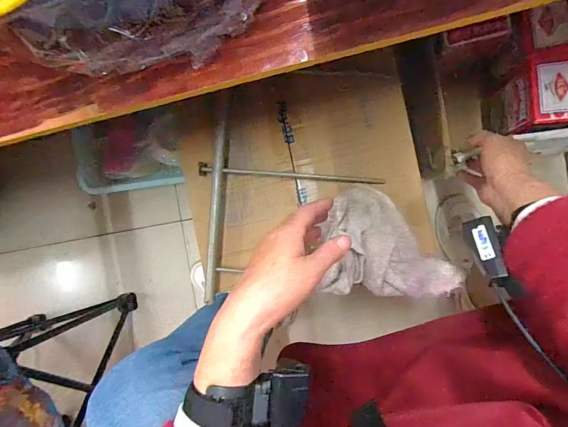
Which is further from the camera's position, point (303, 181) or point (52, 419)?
point (52, 419)

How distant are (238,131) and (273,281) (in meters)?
0.283

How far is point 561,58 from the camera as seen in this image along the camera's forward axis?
1.614 ft

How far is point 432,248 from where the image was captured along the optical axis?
18.43 inches

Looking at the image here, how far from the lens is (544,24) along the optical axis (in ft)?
1.620

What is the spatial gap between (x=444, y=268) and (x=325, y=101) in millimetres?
275

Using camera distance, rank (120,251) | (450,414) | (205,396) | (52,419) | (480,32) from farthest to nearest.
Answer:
1. (120,251)
2. (52,419)
3. (480,32)
4. (450,414)
5. (205,396)

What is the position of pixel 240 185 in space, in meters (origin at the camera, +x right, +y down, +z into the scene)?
(-0.063, -0.040, 0.511)

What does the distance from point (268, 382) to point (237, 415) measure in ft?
0.121

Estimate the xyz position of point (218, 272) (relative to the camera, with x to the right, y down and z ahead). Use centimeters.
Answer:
(-9.3, 8.4, 50.3)

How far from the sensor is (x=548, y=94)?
49.2cm

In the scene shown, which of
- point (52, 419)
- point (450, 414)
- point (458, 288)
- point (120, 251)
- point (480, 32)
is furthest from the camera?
point (120, 251)

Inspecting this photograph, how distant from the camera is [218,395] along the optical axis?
0.264 metres

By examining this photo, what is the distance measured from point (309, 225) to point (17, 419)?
65.2 cm

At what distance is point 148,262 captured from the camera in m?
0.839

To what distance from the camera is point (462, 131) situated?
21.95 inches

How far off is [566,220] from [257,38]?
30.3 cm

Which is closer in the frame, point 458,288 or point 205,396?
point 205,396

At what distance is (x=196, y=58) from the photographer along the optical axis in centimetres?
26.9

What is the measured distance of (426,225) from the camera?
18.54 inches

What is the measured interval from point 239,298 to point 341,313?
516mm

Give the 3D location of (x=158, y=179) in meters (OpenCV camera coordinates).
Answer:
(-0.280, -0.076, 0.793)

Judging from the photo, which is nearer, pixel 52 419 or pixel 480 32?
pixel 480 32
